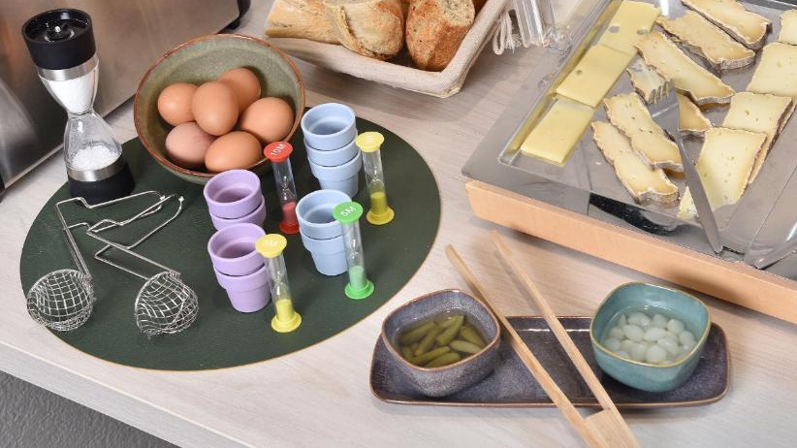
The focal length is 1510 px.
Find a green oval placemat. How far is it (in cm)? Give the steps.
Location: (197, 268)
Edge pixels: (24, 288), (435, 235)
Span in the image = √((435 - 24)² + (288 - 235)²) = 414 px
Physical span ≈ 35.7 cm
Depth = focal length × physical span / span in the image = 1510 × 35.7 / 414 = 130.2 cm
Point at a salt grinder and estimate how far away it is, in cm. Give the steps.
Location: (77, 96)
Edge pixels: (50, 11), (107, 199)
Span in the image = √((107 - 50)² + (199 - 11)²) = 196 px
Physical span ≈ 17.1 cm
Depth = focal length × physical span / span in the image = 1510 × 17.1 / 196 = 131.7 cm
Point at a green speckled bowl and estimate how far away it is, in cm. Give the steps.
Location: (206, 70)
Edge pixels: (134, 117), (289, 58)
Span in the image = √((289 - 134)² + (117 - 58)²) = 166 px
Physical span ≈ 15.6 cm
Depth = focal length × physical span / span in the image = 1510 × 15.6 / 166 = 141.9 cm
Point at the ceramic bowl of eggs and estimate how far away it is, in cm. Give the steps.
Location: (217, 106)
Edge pixels: (138, 134), (299, 76)
Span in the image = √((299 - 138)² + (134 - 76)²) = 171 px
Physical span ≈ 15.7 cm
Depth = focal length × physical span / span in the image = 1510 × 15.7 / 171 = 138.6 cm
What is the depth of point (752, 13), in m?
1.412
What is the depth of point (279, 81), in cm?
143.5
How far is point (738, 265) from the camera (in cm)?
121.3
